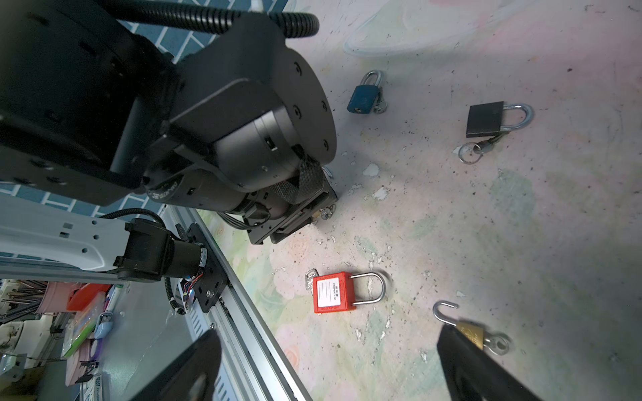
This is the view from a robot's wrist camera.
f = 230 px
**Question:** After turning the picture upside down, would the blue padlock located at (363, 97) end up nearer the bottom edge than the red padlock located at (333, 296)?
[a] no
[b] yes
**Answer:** [b] yes

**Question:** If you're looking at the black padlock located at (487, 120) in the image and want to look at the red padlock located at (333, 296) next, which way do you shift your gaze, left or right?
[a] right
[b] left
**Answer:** [b] left

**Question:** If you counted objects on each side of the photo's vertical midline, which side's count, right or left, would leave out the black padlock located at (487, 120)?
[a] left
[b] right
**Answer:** [a] left

